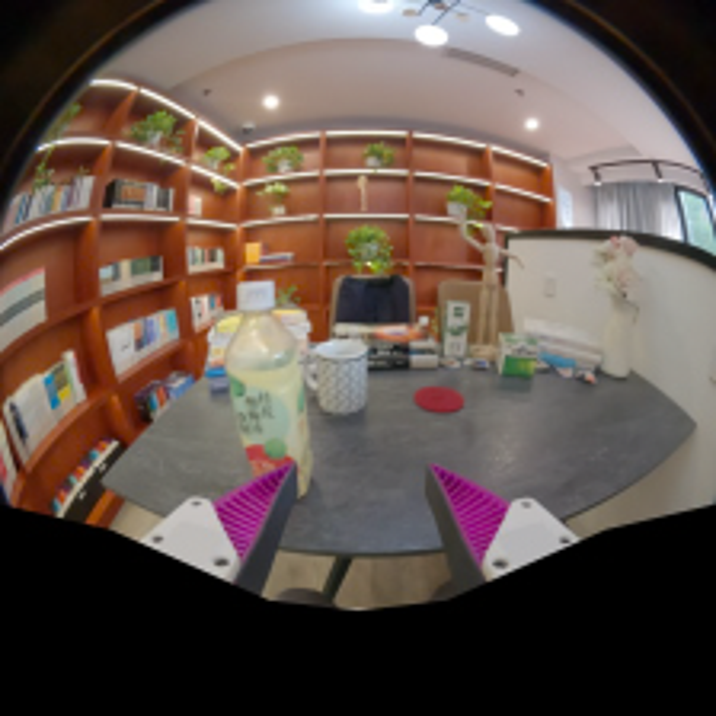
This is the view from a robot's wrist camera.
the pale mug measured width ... 3.0 inches
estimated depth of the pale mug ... 15.6 inches
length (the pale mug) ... 4.6 inches
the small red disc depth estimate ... 18.1 inches
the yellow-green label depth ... 8.0 inches
